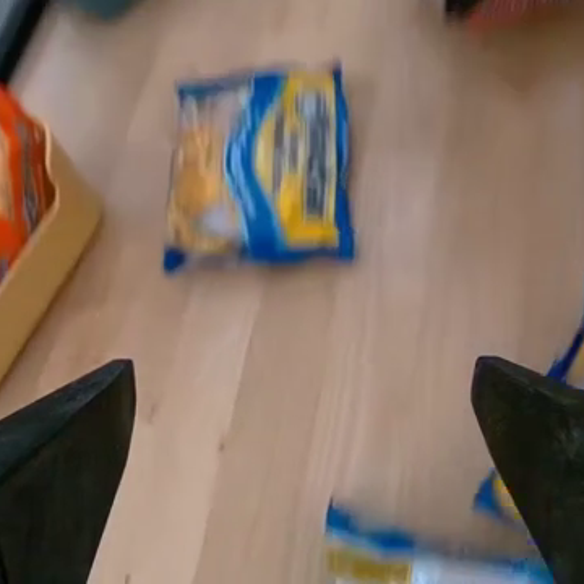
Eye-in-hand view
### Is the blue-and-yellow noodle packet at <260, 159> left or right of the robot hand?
left

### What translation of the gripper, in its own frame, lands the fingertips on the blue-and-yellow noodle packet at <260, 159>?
1.0 centimeters to the left; 2.5 centimeters up; 22.9 centimeters forward

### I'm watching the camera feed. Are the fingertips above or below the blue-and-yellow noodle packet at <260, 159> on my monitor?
below

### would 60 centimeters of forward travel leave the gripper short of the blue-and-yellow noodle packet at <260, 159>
no

